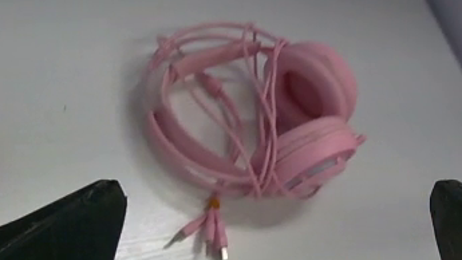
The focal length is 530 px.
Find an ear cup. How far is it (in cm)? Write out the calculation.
Location: (314, 152)
Opposite edges: (277, 181), (345, 124)
Span in pixels = sqrt((345 - 277)**2 + (181 - 124)**2) = 89 px
Actual span ~ 8.4 cm
Distance = focal length * actual span / span in pixels = 530 * 8.4 / 89 = 50.0 cm
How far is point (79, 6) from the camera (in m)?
0.520
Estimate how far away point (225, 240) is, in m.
0.476
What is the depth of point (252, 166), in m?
0.490
